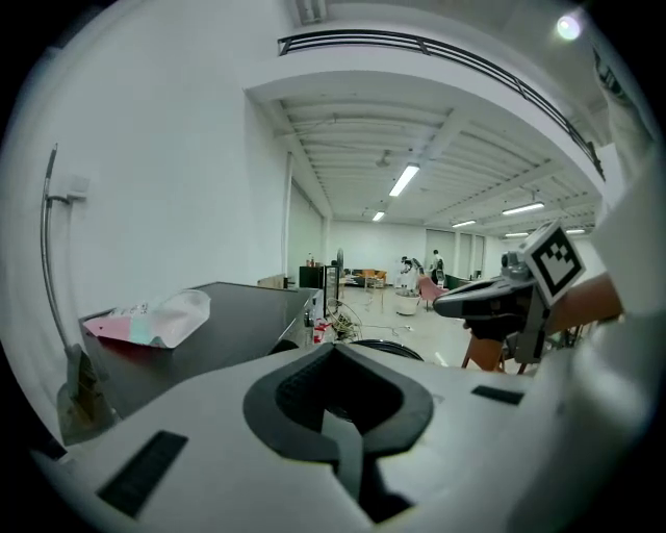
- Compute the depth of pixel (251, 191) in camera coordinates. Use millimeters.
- The depth of pixel (251, 191) is 1276 mm.
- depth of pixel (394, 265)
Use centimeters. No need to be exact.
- Pixel (394, 265) is at a depth of 535 cm.
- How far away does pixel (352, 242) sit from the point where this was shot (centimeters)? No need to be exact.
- In camera coordinates, pixel (352, 242) has a depth of 538 cm.
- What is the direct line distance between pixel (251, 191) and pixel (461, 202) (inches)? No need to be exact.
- From pixel (251, 191) to pixel (461, 202) it is 197 in.
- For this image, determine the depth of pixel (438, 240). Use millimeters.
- Measured from the camera, pixel (438, 240) is 5121 mm away.
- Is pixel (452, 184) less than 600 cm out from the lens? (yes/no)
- Yes.
